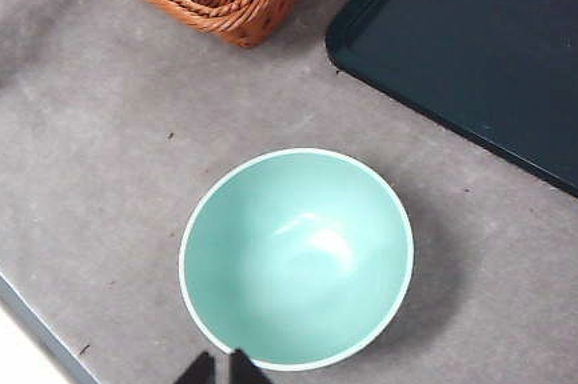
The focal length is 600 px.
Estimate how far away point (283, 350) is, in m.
0.321
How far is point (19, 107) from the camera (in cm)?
48.5
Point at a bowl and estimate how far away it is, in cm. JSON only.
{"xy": [295, 258], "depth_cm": 36.0}
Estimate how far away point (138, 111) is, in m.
0.446
